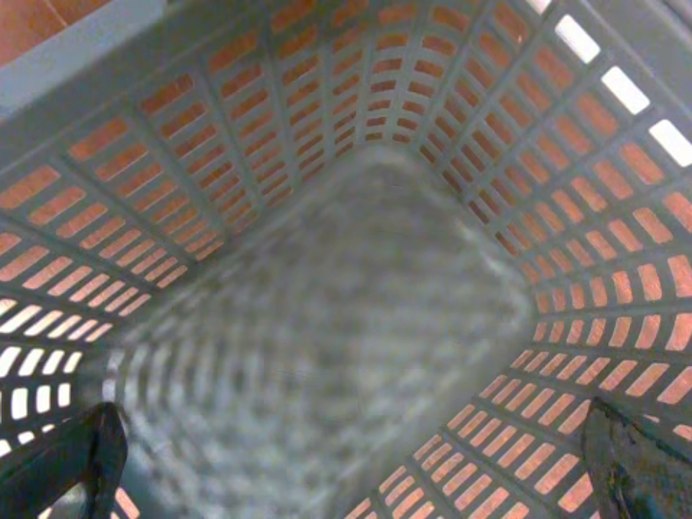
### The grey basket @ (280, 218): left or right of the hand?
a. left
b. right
a

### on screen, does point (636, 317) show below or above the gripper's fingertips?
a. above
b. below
a

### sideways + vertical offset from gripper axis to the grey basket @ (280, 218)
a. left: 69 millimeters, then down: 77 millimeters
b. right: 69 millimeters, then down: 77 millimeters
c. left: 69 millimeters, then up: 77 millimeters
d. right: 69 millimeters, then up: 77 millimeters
a

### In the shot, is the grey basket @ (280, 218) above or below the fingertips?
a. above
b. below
a

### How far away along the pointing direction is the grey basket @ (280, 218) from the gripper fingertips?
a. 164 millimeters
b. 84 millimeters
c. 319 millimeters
c

